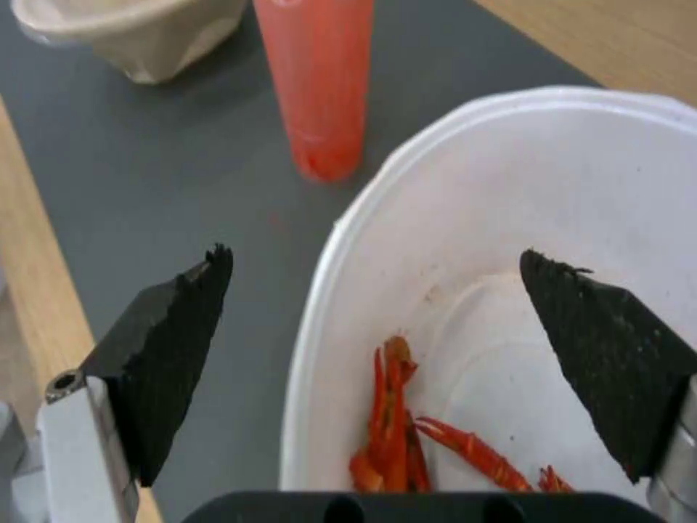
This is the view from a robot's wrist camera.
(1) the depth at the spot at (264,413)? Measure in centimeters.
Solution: Roughly 22.3 centimeters.
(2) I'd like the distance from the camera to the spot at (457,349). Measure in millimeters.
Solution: Roughly 217 millimeters.
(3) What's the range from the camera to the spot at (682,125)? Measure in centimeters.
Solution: Roughly 15.7 centimeters.
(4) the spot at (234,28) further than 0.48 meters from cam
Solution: Nope.
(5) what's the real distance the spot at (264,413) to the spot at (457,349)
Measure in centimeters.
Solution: Roughly 12.5 centimeters.
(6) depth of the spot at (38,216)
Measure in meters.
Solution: Roughly 0.294 meters.
